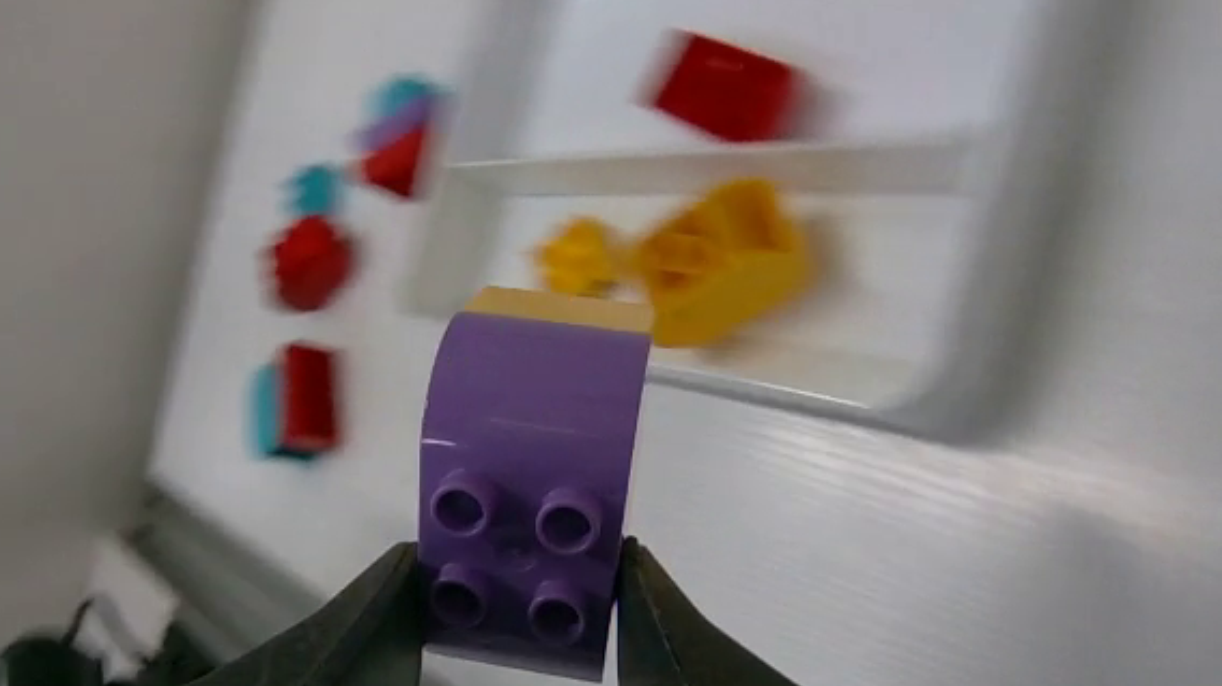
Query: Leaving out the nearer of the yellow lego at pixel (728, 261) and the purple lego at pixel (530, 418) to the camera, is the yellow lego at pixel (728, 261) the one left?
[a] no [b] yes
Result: b
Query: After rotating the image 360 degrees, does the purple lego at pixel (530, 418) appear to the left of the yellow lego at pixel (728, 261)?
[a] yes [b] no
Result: a
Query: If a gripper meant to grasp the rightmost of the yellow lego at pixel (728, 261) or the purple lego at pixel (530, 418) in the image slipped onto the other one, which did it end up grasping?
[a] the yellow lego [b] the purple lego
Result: b
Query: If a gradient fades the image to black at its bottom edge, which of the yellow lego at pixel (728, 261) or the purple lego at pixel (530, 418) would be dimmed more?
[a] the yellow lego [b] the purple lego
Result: b
